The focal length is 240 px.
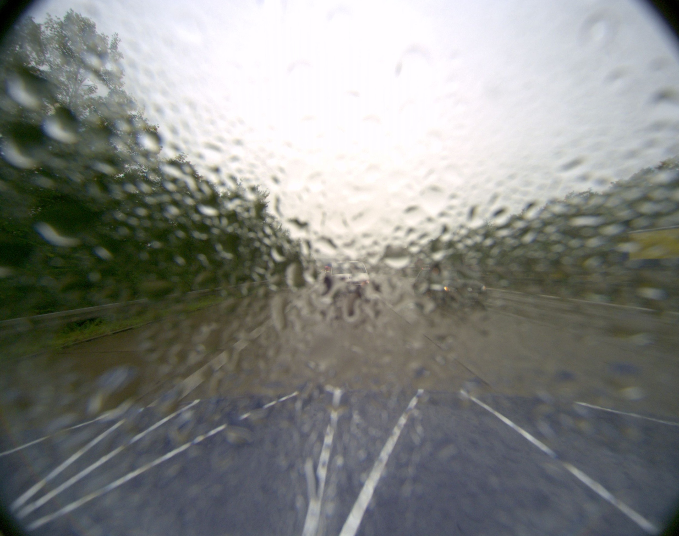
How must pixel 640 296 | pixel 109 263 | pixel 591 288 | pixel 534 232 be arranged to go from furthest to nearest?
pixel 534 232 > pixel 109 263 > pixel 591 288 > pixel 640 296

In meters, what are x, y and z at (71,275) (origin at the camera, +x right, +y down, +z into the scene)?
(-10.08, 0.17, 8.91)

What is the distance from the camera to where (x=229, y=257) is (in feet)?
72.4

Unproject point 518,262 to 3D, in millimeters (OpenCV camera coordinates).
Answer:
(34334, -1594, 46234)

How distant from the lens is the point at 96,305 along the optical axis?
9.88 meters

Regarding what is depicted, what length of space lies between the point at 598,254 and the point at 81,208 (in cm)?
4873

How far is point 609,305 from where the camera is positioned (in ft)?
29.6

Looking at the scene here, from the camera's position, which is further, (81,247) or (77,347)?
(81,247)

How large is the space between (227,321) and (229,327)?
803 millimetres

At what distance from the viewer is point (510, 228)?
174 feet

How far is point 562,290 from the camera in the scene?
483 inches

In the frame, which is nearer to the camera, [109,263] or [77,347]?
[77,347]

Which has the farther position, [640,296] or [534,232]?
[534,232]

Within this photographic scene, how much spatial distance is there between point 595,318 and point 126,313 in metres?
14.0

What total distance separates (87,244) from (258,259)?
2246cm

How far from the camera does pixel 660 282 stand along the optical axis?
26.6 ft

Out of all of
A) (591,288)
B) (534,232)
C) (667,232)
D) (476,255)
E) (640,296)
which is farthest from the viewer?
(476,255)

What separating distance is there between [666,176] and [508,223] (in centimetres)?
2523

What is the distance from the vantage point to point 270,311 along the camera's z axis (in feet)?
31.7

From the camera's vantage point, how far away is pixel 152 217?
46.8 ft

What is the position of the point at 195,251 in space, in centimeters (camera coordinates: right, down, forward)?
(-970, -131, 1595)

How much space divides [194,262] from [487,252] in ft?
200

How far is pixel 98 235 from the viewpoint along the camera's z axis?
9.77 m
